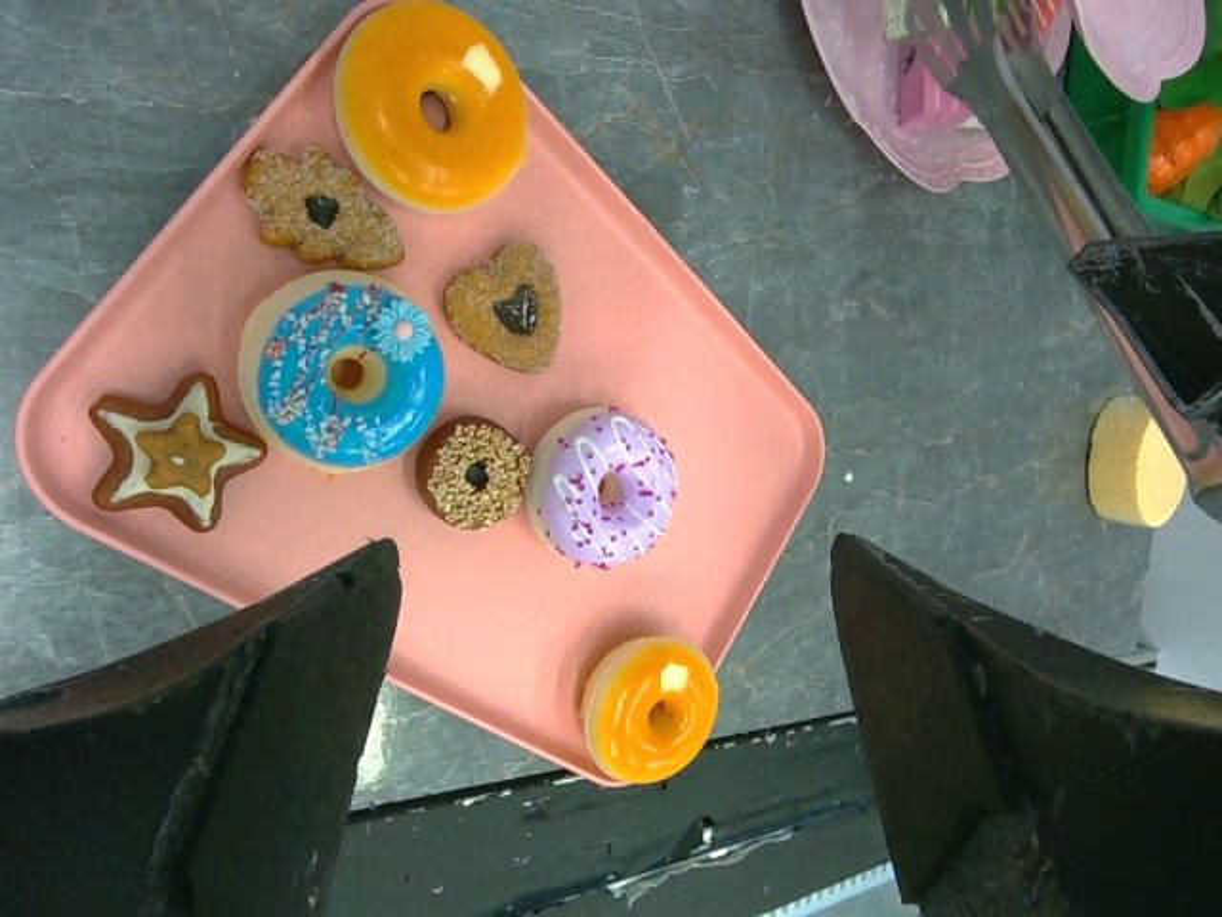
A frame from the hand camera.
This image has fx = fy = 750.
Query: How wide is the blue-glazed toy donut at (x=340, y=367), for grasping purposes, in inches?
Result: 2.6 in
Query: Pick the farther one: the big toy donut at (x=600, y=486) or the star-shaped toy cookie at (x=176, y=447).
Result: the big toy donut
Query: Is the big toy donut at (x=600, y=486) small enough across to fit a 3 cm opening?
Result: no
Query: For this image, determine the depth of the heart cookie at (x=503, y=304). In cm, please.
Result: 29.7 cm
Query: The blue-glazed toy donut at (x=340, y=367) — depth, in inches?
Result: 10.4 in
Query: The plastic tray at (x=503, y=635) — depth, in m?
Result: 0.327 m
